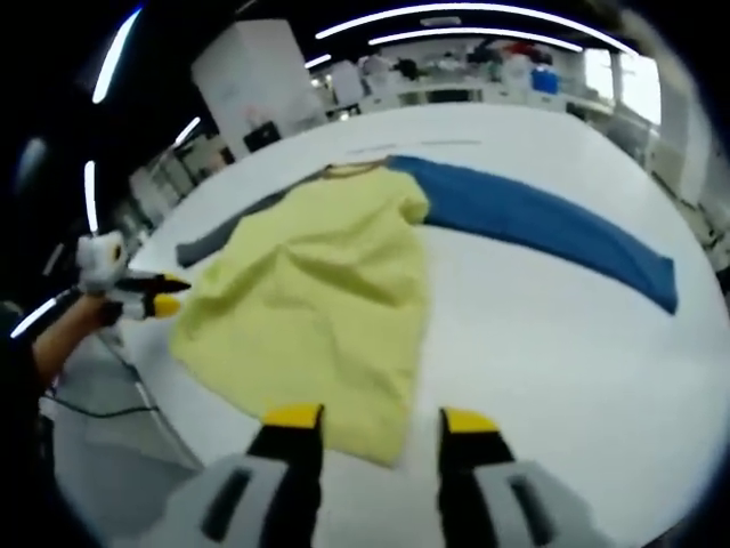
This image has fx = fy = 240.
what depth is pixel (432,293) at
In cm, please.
The depth is 17.9 cm.
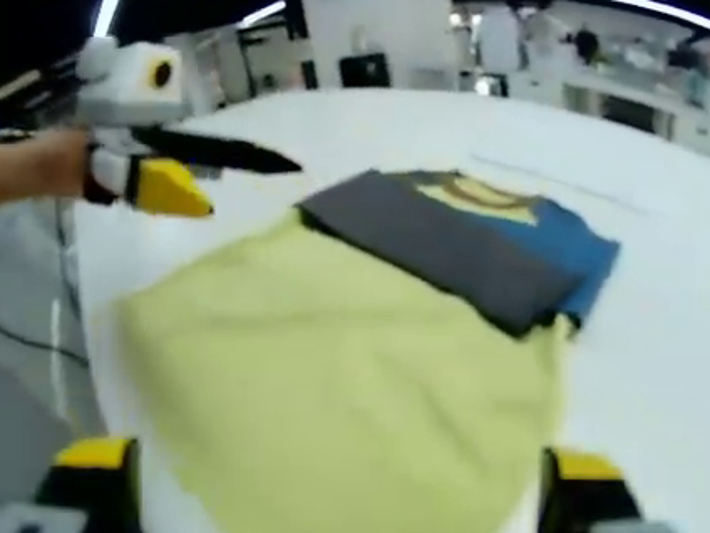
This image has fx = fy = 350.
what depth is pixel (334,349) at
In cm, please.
The depth is 23.8 cm.
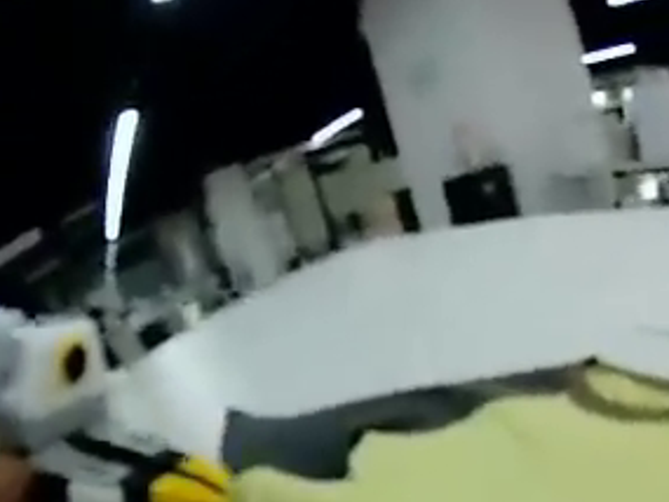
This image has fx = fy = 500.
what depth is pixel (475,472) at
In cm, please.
The depth is 28.1 cm.
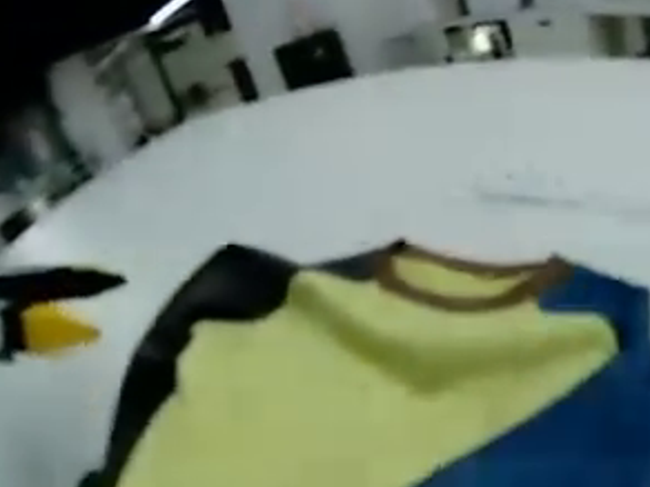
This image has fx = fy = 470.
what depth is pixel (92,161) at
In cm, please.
The depth is 523.1 cm.
